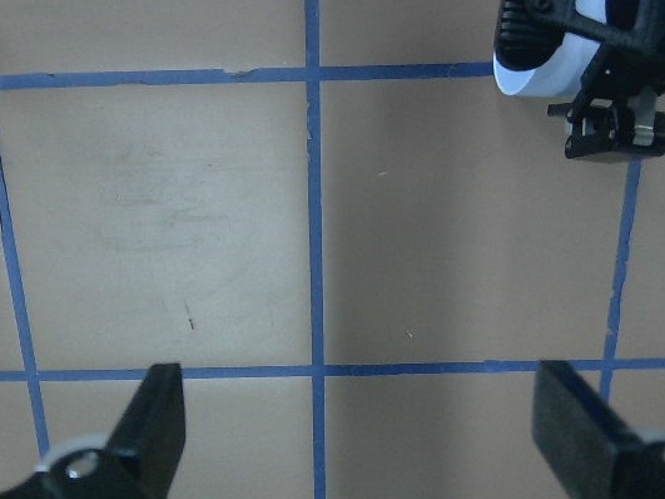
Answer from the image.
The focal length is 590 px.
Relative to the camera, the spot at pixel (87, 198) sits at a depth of 441 millimetres.
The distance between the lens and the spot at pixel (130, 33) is 405 millimetres.
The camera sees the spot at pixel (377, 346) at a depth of 485 millimetres.
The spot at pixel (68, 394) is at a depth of 492 millimetres.
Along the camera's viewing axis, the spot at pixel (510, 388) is 499 millimetres out.
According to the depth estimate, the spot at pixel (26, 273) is 458 millimetres from the camera.
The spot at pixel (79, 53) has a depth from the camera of 408 millimetres.
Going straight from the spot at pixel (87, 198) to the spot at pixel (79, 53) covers 106 millimetres.
